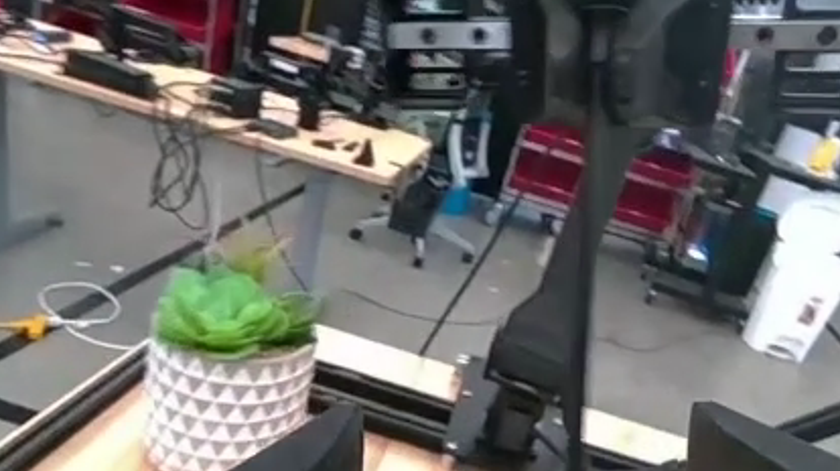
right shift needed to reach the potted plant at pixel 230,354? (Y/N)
N.
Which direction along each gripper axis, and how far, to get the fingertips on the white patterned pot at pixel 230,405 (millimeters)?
Shift 196 millimeters to the left, 175 millimeters down and 353 millimeters forward.
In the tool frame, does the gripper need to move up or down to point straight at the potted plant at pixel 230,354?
To aim directly at the potted plant at pixel 230,354, the end effector must shift, in its own frame, down.
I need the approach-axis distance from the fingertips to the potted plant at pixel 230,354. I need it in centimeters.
34.9 centimeters more.
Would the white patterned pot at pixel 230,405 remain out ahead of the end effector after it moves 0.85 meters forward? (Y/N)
N.
